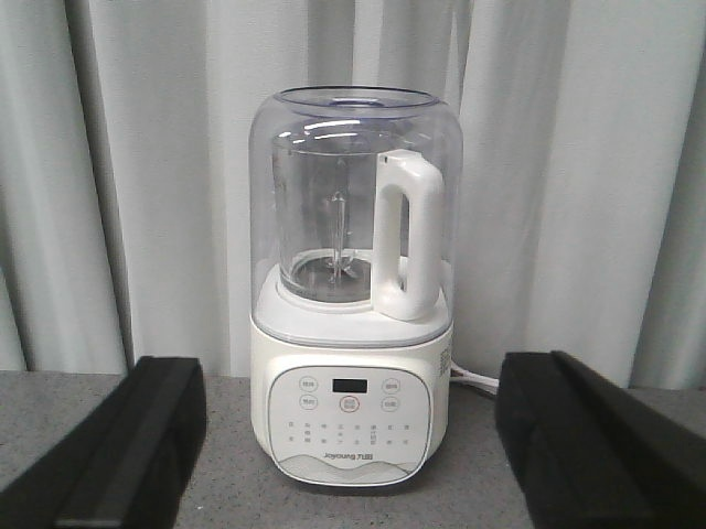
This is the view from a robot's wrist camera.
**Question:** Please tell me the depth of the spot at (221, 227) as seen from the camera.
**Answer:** Around 0.651 meters.

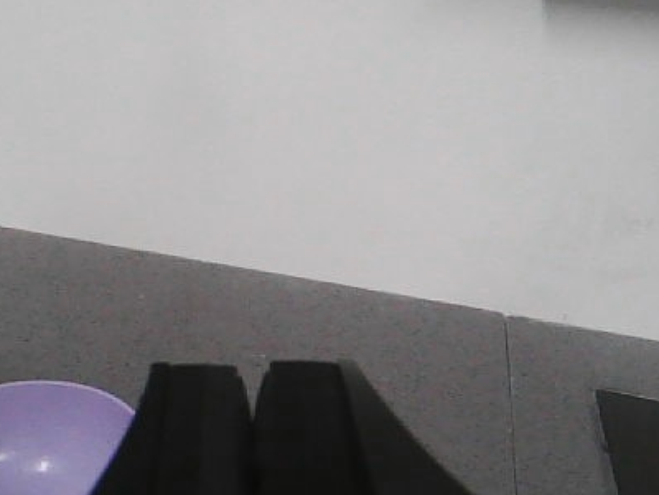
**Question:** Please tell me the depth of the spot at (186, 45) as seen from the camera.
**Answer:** Around 0.679 meters.

